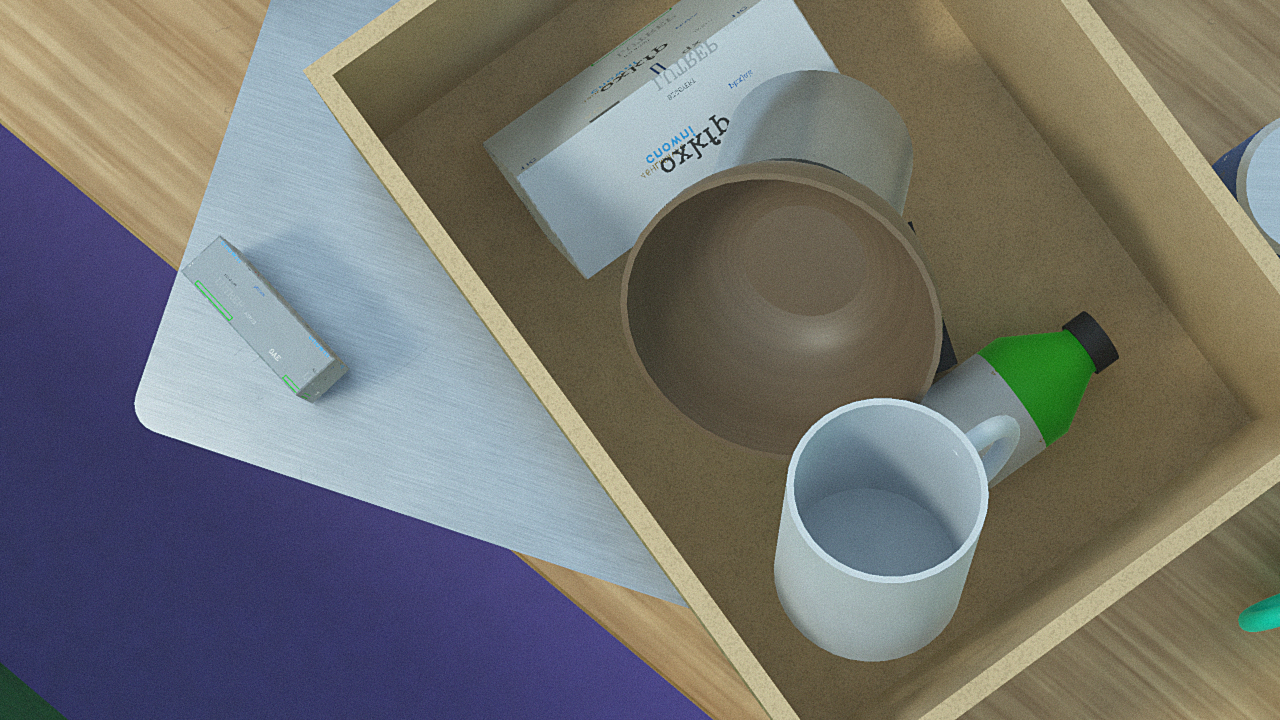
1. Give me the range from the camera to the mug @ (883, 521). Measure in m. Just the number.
1.34
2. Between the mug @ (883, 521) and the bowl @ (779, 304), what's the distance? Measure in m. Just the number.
0.11
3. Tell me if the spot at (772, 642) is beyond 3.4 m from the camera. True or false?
False
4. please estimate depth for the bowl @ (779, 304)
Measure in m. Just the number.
1.35
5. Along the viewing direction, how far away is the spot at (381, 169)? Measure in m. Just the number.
1.28
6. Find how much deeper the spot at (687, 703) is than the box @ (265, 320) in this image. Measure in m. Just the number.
0.84
